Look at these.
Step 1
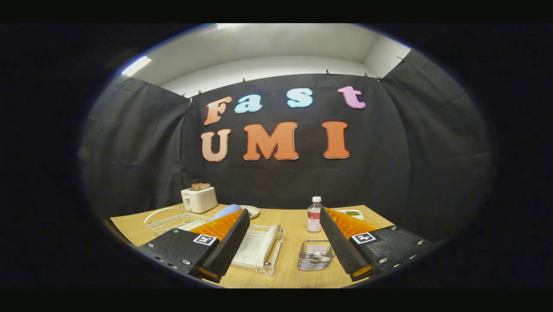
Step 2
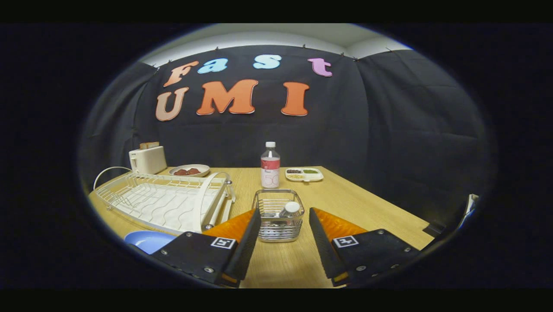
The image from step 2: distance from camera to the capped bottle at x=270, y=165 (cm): 44
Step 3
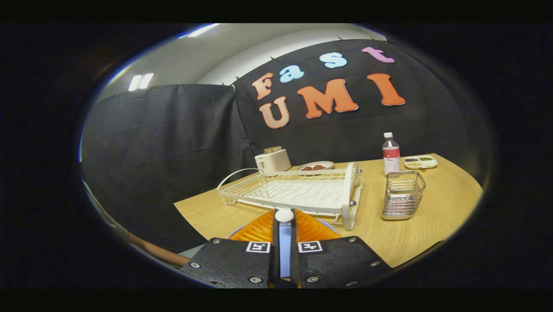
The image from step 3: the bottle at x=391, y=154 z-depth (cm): 36
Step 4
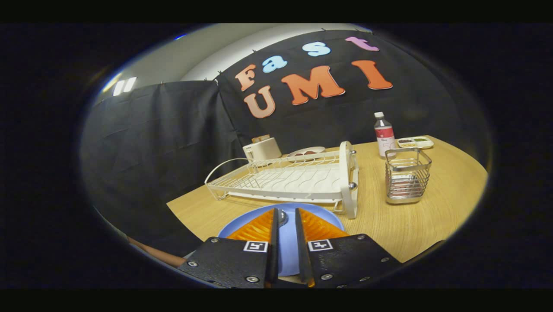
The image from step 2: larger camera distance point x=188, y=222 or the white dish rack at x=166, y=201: white dish rack at x=166, y=201
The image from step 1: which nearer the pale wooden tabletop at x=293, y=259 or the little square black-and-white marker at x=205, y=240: little square black-and-white marker
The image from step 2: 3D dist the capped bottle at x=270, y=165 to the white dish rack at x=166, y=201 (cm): 36
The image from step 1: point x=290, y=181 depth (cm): 78
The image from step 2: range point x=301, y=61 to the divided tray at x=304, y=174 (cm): 77
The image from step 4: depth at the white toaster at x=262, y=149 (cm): 72
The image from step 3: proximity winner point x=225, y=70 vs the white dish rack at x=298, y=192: white dish rack at x=298, y=192
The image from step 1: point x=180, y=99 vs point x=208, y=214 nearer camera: point x=208, y=214
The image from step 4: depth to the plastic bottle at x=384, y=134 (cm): 35
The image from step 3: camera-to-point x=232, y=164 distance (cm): 119
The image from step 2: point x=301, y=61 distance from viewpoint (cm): 65
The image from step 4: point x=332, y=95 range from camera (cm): 65
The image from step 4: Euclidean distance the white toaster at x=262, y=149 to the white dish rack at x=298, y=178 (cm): 33
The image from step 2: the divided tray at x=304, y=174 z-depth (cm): 58
